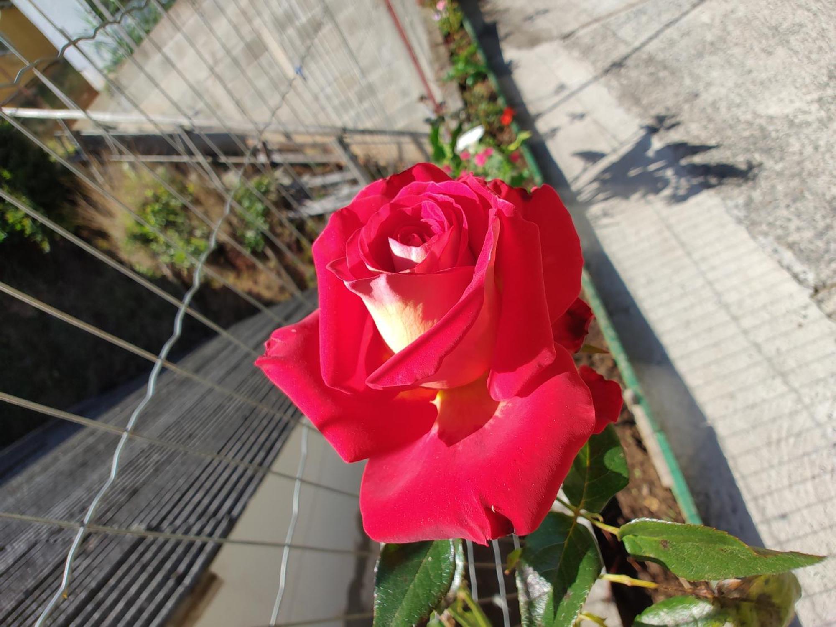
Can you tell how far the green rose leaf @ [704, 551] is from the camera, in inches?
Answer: ~6 inches
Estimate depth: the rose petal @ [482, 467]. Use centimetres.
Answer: ~14 centimetres
